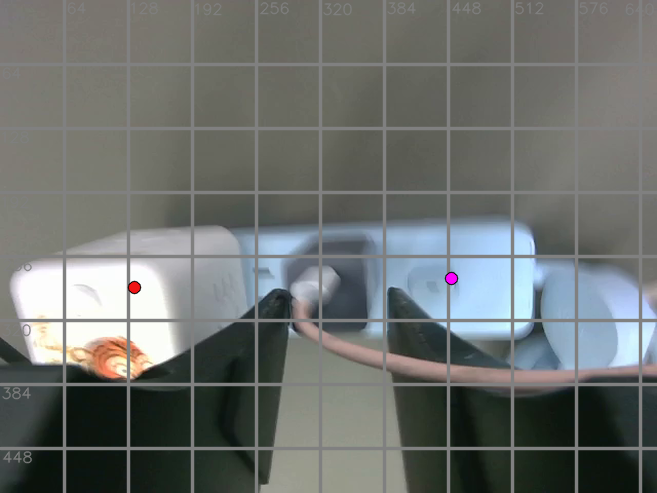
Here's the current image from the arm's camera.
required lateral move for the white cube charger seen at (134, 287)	Left.
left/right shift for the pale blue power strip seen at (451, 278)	1.8 inches to the right.
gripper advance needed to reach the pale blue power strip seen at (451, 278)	0.4 inches.
